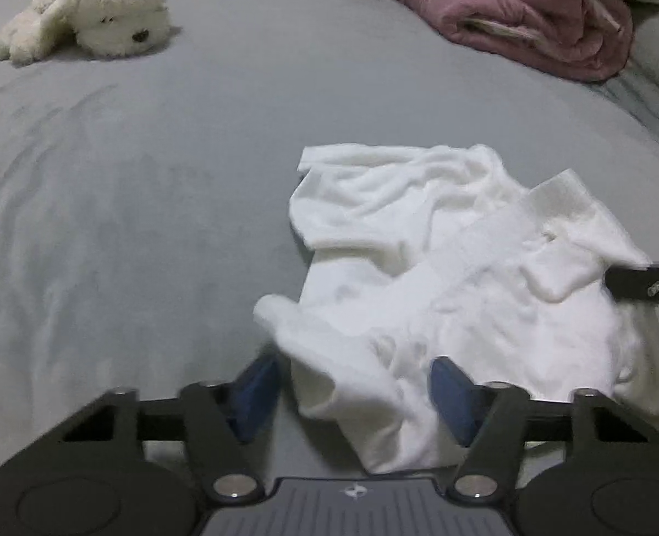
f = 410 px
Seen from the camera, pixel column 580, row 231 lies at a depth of 213 mm.
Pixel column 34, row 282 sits 170 mm from the camera.
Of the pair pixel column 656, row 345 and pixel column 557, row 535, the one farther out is pixel column 656, row 345.
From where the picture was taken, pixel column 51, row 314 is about 162 mm away.
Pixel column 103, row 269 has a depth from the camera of 187 mm.
